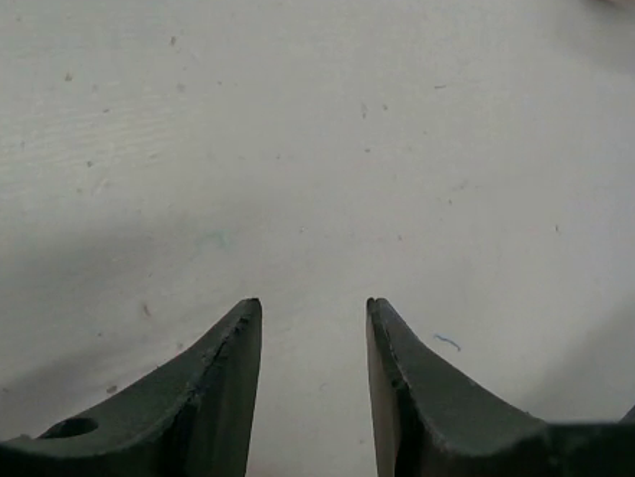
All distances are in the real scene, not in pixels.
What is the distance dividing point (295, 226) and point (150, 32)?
100 mm

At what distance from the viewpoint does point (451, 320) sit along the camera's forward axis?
31.2 cm

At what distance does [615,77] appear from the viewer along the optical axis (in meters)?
0.448

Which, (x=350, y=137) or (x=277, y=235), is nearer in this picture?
(x=277, y=235)

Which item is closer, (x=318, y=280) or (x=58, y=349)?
(x=58, y=349)

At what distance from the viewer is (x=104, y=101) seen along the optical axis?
0.675 ft

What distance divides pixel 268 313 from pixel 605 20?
389 millimetres

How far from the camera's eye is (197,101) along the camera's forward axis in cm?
22.7

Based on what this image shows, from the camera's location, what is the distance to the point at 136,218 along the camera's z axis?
0.211 metres

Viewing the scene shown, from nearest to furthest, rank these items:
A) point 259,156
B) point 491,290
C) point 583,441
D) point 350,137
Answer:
point 583,441 < point 259,156 < point 350,137 < point 491,290

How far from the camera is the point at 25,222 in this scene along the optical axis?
0.622 ft

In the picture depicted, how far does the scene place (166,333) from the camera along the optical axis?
0.710ft

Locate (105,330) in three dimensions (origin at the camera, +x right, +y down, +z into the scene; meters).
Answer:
(-0.075, 0.032, 0.204)

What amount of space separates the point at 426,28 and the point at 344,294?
0.525 feet

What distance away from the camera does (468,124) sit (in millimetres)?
330

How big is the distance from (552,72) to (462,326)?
20.2cm

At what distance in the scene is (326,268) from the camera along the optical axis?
26.3 cm

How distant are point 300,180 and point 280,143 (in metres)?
0.019

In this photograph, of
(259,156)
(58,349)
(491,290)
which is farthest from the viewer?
(491,290)

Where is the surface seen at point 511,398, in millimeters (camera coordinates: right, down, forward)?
(120, 98, 342)

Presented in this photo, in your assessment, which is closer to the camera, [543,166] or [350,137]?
[350,137]

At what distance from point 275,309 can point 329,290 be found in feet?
0.098

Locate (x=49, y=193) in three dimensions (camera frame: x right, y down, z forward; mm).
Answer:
(-91, -15, 194)
